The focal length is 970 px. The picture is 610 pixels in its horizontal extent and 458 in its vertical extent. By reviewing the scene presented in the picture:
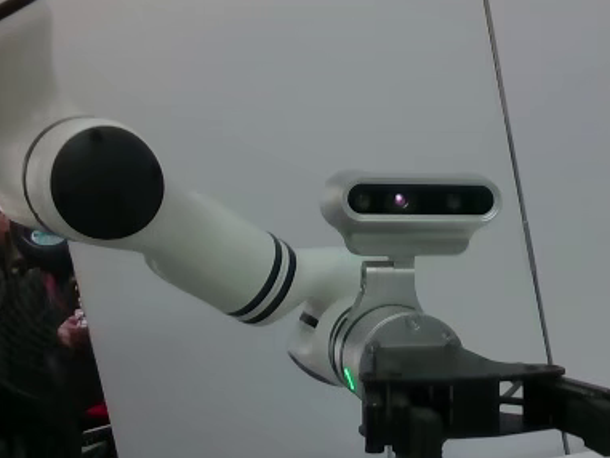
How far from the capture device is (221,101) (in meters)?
0.834

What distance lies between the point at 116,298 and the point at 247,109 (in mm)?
197

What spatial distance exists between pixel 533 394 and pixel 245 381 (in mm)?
406

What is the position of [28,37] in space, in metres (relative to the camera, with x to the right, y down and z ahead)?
(-0.123, -0.085, 0.454)

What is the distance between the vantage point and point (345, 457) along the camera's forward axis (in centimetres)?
84.9

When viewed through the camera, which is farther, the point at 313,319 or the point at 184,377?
the point at 184,377

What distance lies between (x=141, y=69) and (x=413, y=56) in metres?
0.228

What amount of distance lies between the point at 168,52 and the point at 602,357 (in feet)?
1.493

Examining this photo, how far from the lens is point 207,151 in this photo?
32.98 inches

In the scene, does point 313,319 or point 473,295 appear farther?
point 473,295

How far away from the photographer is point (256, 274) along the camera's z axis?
550mm

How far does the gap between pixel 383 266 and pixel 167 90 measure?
356mm

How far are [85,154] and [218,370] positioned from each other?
0.423 meters

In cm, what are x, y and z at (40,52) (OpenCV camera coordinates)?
(-12.0, -8.0, 46.3)

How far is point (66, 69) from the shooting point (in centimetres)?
83.8

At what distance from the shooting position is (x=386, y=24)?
821 millimetres

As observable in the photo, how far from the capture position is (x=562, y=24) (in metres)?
0.813

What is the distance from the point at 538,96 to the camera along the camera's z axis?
818mm

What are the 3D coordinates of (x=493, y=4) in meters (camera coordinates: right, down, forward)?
(0.158, -0.189, 0.814)

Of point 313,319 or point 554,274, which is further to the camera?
point 554,274

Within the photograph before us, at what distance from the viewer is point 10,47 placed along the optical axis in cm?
45.0
